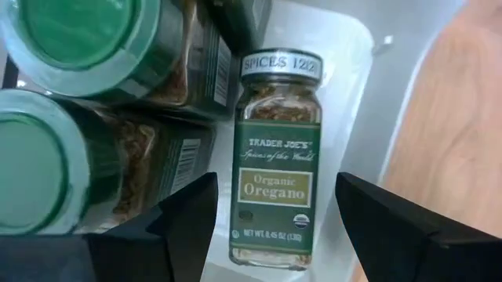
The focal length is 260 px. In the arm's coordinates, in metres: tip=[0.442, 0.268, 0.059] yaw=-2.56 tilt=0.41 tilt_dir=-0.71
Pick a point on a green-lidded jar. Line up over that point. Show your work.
Green-lidded jar: pixel (95, 48)
Where the gripper would land: (276, 186)
Gap right in the image ≈ -0.039 m
Gap up in the image ≈ 0.039 m
Image right, in the arm's axes = (cos(yaw), sin(yaw)) = (cos(-2.56), sin(-2.56)) = (-0.836, -0.549)
Image up, in the arm's axes = (-sin(yaw), cos(yaw)) = (0.549, -0.836)
Move = gap right × image right + gap up × image up = -0.039 × (-0.836, -0.549) + 0.039 × (0.549, -0.836) = (0.054, -0.011) m
Goal = tip + move = (0.442, 0.268) + (0.054, -0.011) = (0.496, 0.257) m
Distance to move = √(0.054² + (-0.011)²) = 0.055 m
Lined up before the move (within 0.02 m)? 0.055 ≥ 0.02, so no
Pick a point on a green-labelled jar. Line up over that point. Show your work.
Green-labelled jar: pixel (61, 168)
Where the gripper would land: (276, 186)
Gap right in the image ≈ -0.049 m
Gap up in the image ≈ 0.011 m
Image right, in the arm's axes = (cos(yaw), sin(yaw)) = (cos(-2.56), sin(-2.56)) = (-0.836, -0.549)
Image up, in the arm's axes = (-sin(yaw), cos(yaw)) = (0.549, -0.836)
Move = gap right × image right + gap up × image up = -0.049 × (-0.836, -0.549) + 0.011 × (0.549, -0.836) = (0.047, 0.018) m
Goal = tip + move = (0.442, 0.268) + (0.047, 0.018) = (0.489, 0.286) m
Distance to move = √(0.047² + 0.018²) = 0.050 m
Lined up before the move (within 0.02 m)? 0.050 ≥ 0.02, so no
